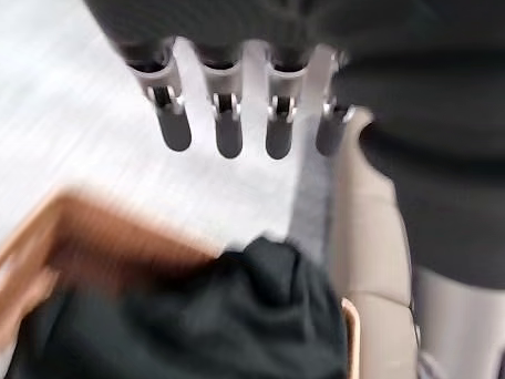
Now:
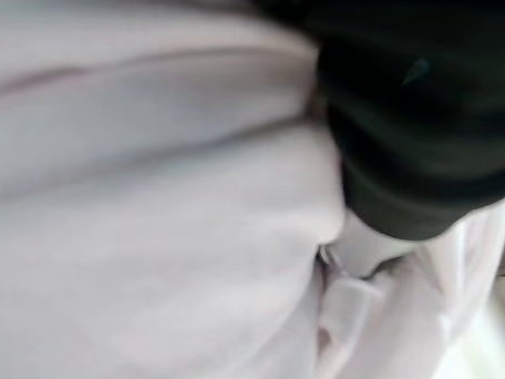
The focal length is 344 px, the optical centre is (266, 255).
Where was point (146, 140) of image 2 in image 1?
out of view
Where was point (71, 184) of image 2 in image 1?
out of view
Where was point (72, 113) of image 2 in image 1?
out of view
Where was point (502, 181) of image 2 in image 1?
on the gripper
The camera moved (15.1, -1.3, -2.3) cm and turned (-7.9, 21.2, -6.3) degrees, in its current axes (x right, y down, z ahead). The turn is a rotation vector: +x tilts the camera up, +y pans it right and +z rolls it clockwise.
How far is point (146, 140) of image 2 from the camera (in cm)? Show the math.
In image 1: out of view, so can't triangulate
Depth ≈ 6.4 cm
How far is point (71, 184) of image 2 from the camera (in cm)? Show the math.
In image 1: out of view, so can't triangulate
Depth ≈ 6.1 cm
